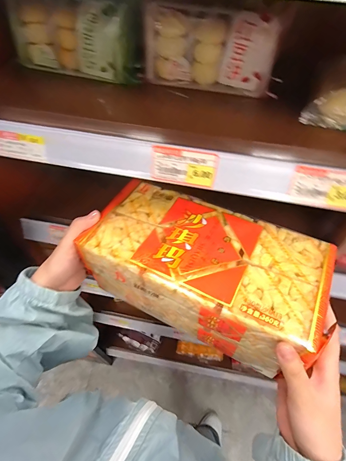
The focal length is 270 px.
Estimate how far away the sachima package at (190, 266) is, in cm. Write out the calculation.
Edges: (101, 212), (332, 332)
True size ≈ 29.3 cm
Apparent size = sqrt((332 - 101)^2 + (332 - 212)^2) = 260 px
Depth = focal length * true size / apparent size = 270 * 29.3 / 260 = 30.4 cm
